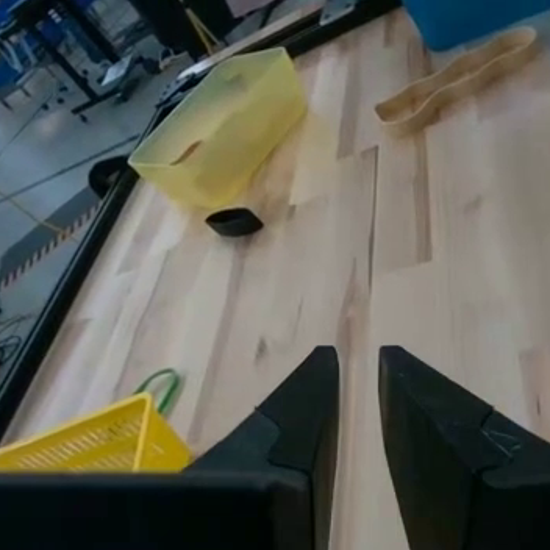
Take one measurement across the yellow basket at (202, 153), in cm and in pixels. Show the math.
True span ≈ 19.2 cm
Opposite edges: (166, 193), (291, 64)
Span in pixels = √((291 − 166)² + (193 − 64)²) = 180 px
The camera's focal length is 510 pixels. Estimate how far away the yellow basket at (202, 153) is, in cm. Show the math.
Depth = focal length × true span / span in pixels = 510 × 19.2 / 180 = 54.4 cm
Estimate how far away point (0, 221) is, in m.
3.89
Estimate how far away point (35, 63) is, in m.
5.30
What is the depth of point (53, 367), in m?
0.49
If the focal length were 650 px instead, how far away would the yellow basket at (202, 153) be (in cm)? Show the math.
Depth = focal length × true span / span in pixels = 650 × 19.2 / 180 = 69.3 cm
